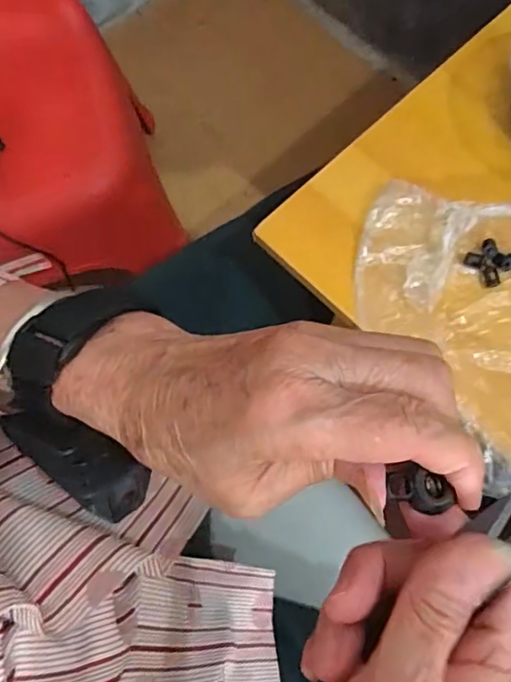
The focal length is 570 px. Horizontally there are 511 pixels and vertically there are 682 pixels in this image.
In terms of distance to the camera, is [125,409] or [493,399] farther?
[493,399]

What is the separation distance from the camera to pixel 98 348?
0.224m

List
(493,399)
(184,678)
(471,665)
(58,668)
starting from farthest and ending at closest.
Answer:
(493,399)
(184,678)
(58,668)
(471,665)

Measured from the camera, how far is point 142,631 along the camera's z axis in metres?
0.273

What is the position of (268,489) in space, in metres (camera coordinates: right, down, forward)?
(0.005, 0.050, 0.188)

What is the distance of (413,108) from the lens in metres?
0.420

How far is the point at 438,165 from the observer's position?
40.3cm

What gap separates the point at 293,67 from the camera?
1.137m

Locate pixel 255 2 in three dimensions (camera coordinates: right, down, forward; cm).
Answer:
(0.5, -68.5, 116.2)

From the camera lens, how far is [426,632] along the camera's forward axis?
6.43 inches

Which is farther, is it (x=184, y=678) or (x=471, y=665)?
(x=184, y=678)

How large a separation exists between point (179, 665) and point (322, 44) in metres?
1.129

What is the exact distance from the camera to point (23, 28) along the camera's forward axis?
72.7 cm

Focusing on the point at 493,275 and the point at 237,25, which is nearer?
the point at 493,275

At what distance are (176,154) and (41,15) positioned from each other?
0.463 metres

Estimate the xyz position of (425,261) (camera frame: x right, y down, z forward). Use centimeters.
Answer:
(11.9, -5.5, 38.1)

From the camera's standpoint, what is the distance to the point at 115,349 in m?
0.223

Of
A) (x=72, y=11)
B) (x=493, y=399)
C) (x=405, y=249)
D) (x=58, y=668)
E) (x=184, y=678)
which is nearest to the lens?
(x=58, y=668)

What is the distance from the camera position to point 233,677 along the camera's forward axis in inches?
13.35

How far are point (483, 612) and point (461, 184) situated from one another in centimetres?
30.7

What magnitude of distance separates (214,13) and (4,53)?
58.1 centimetres

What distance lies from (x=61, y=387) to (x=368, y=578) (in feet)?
0.427

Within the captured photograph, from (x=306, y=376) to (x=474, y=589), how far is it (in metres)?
0.082
